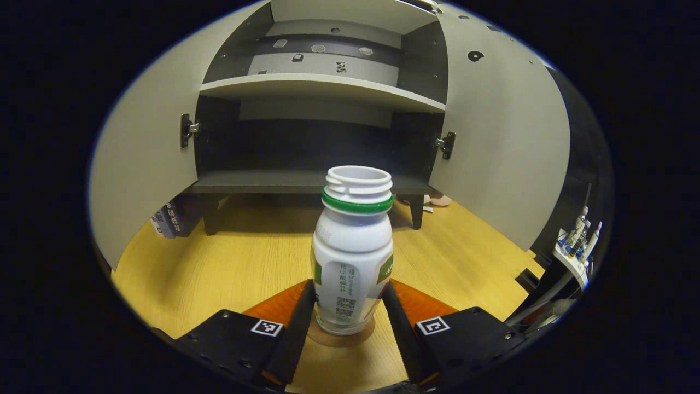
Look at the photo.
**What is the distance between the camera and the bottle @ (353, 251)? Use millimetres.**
~86 millimetres

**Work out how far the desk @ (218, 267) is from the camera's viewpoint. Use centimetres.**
~21.0 centimetres

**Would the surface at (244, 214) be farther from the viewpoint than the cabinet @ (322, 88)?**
Yep

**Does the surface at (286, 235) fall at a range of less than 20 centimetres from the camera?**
Nope

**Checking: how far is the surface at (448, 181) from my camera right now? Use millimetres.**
~294 millimetres

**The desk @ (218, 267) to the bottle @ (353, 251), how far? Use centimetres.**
~27.1 centimetres

